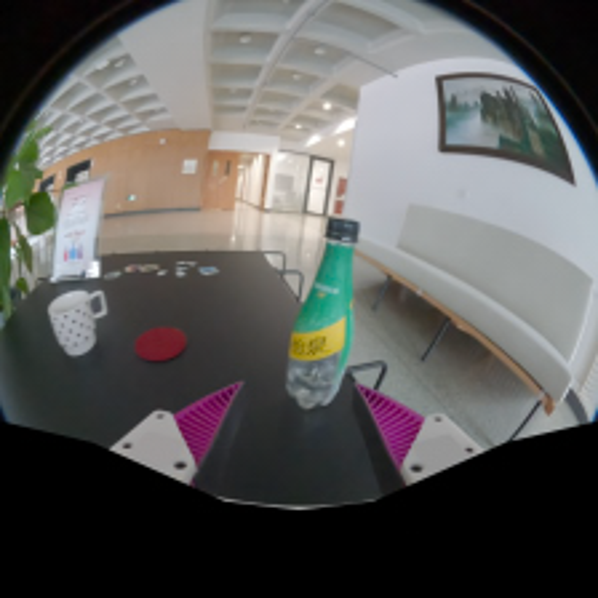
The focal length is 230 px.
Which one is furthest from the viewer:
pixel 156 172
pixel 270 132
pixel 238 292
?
pixel 270 132

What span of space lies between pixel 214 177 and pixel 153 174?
1.985 meters

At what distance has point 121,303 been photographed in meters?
0.404

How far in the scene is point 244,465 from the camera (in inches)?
6.88

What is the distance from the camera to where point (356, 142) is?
3067 millimetres

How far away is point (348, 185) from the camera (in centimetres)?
344.7

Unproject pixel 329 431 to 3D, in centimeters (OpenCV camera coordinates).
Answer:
(3.4, 14.9, 23.0)

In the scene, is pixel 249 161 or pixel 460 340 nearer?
pixel 460 340

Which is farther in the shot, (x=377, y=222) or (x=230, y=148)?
(x=230, y=148)

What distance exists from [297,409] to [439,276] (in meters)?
1.049

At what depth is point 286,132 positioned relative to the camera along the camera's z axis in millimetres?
5842

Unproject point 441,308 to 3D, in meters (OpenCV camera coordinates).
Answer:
(0.669, 0.047, 0.951)

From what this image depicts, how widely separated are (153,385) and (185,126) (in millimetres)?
7364

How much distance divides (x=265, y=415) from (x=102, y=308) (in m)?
0.337

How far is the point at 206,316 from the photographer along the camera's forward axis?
42.0 cm

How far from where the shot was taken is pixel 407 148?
2.088 metres

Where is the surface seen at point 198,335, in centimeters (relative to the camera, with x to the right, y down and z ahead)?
(-16.8, 6.1, 36.3)

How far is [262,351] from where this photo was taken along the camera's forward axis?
1.157ft

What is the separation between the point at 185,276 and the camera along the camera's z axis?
0.590 meters

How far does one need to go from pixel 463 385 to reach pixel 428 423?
3.589ft

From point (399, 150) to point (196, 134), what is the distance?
6039mm

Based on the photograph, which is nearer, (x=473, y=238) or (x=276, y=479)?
(x=276, y=479)

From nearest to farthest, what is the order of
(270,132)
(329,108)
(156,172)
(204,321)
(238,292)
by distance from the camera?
(204,321), (238,292), (329,108), (156,172), (270,132)
